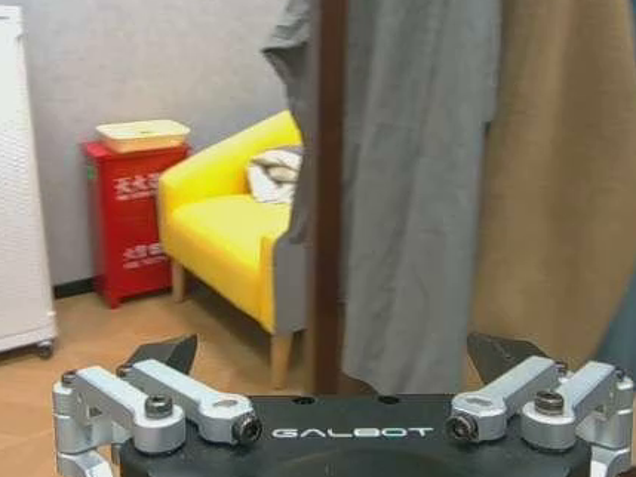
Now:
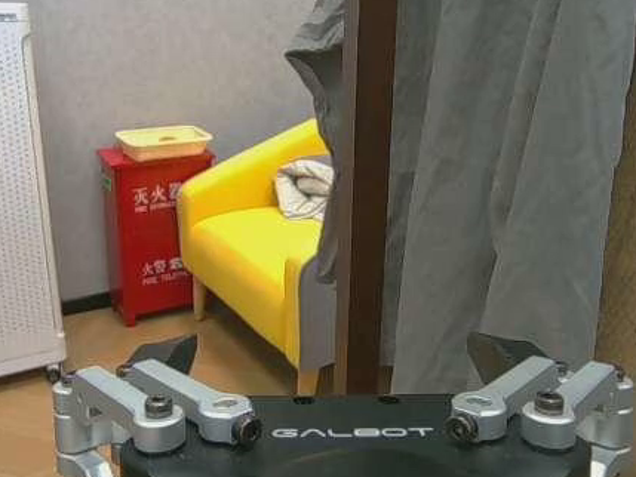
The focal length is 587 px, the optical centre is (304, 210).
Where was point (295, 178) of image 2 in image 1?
[266, 167]
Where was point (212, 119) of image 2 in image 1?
[188, 113]
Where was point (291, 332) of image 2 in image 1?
[266, 303]
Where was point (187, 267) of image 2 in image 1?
[167, 251]
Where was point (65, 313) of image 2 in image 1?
[56, 296]
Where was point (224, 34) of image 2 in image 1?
[198, 35]
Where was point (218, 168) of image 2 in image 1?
[195, 158]
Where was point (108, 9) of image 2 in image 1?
[90, 12]
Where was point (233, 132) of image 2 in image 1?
[208, 126]
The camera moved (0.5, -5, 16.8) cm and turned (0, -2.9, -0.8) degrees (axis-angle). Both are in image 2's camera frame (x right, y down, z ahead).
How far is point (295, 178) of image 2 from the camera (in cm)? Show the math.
In image 1: (266, 167)
Lens distortion: small
Corrected for the turn = (266, 167) rotated by (0, 2.9, 0.8) degrees = (296, 167)
Disparity in y = 167 - 178 = -11 px
Pixels from centre = 167 - 210 = -43 px
Depth = (focal length * move down - pixels from centre * move ahead) / disparity = (587 * (-5) - (-43) * 16.8) / (-11) = (-2935 - (-722.4)) / (-11) = -2212.6 / (-11) = 201.1 cm
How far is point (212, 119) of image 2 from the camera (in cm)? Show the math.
In image 1: (188, 113)
Lens distortion: small
Corrected for the turn = (188, 113) rotated by (0, 2.9, 0.8) degrees = (220, 112)
Disparity in x = 220 - 212 = 8 px, too small to triangulate
Estimated depth ~ 220.3 cm
